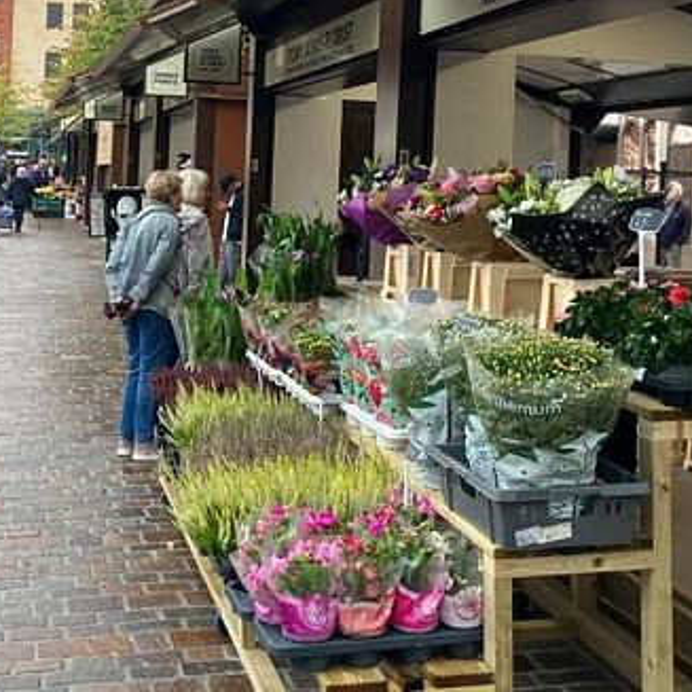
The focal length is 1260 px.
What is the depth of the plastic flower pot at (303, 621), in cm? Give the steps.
Edge pixels: (279, 618), (338, 618)
Physical span ~ 15.7 cm
Span in pixels = 338 - 279 = 59 px
Depth = focal length * physical span / span in pixels = 1260 * 15.7 / 59 = 335.3 cm
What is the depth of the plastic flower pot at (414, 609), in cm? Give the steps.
Edge pixels: (391, 610), (440, 610)
Physical span ~ 13.6 cm
Span in pixels = 440 - 391 = 49 px
Depth = focal length * physical span / span in pixels = 1260 * 13.6 / 49 = 349.7 cm
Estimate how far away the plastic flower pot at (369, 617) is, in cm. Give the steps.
Edge pixels: (337, 613), (392, 613)
Physical span ~ 14.9 cm
Span in pixels = 392 - 337 = 55 px
Depth = focal length * physical span / span in pixels = 1260 * 14.9 / 55 = 341.3 cm
